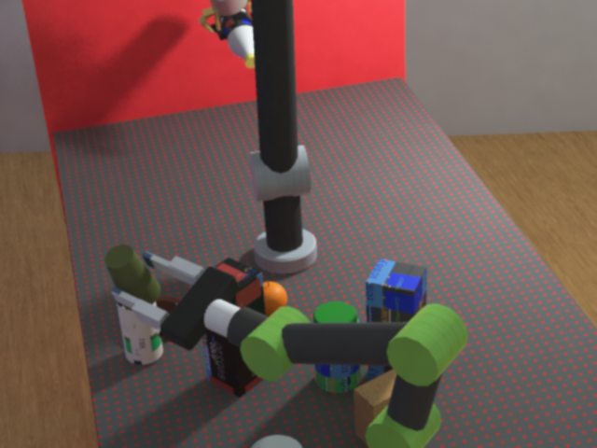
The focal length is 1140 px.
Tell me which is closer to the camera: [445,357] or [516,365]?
[445,357]

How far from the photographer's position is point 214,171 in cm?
244.2

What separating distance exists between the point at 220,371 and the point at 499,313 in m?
0.501

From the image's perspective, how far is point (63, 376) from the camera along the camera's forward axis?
327.6 centimetres

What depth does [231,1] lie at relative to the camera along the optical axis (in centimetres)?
230.0

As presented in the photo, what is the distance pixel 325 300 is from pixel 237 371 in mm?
294

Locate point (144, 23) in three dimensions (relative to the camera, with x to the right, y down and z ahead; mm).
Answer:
(-345, -447, 2552)

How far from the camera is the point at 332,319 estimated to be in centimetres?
176.4

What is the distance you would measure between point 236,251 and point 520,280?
0.534m

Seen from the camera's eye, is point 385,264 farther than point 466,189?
No

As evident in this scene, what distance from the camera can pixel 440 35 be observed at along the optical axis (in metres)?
4.129

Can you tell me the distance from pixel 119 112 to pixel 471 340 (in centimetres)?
111.2

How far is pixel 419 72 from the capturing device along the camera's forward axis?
421.1 cm

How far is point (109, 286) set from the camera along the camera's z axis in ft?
6.911

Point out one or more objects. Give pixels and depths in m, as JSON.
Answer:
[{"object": "bottle", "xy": [239, 35], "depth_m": 2.367}]

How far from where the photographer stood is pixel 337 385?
5.927ft

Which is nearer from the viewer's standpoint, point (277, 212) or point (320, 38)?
point (277, 212)

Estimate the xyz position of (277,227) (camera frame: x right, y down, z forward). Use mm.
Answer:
(-38, 6, 2078)
